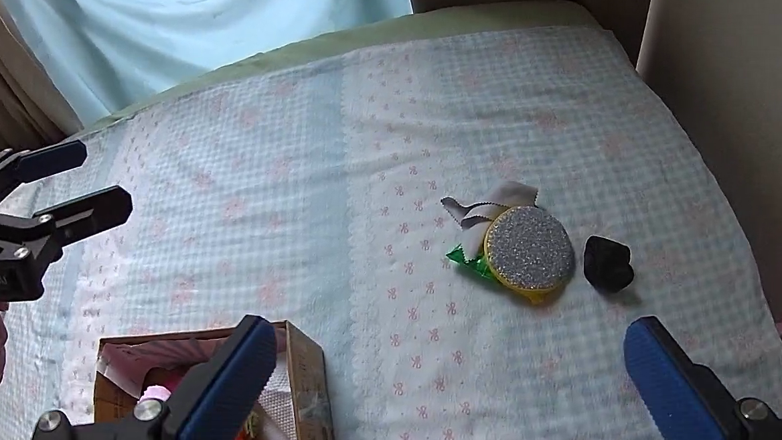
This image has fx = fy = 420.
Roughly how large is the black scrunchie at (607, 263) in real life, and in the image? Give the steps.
Actual size ≈ 6.1 cm
Opposite edges: (607, 293), (611, 239)
Size in the image = √((611 − 607)² + (293 − 239)²) = 54 px
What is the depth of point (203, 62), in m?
0.973
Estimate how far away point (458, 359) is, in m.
0.428
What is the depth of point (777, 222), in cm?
52.9
